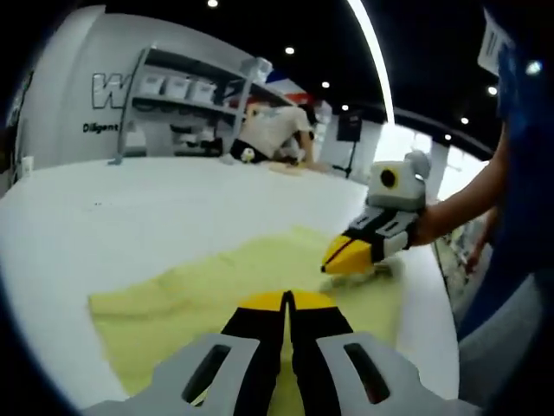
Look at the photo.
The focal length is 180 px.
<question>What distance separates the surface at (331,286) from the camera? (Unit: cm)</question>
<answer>21.3</answer>
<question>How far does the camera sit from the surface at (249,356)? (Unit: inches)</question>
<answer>1.8</answer>
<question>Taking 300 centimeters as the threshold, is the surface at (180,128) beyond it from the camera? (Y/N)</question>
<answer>N.</answer>
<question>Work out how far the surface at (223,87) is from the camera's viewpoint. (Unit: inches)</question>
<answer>96.5</answer>
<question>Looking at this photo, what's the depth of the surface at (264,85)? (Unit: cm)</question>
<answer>238.2</answer>
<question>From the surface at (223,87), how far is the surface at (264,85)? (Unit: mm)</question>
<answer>691</answer>
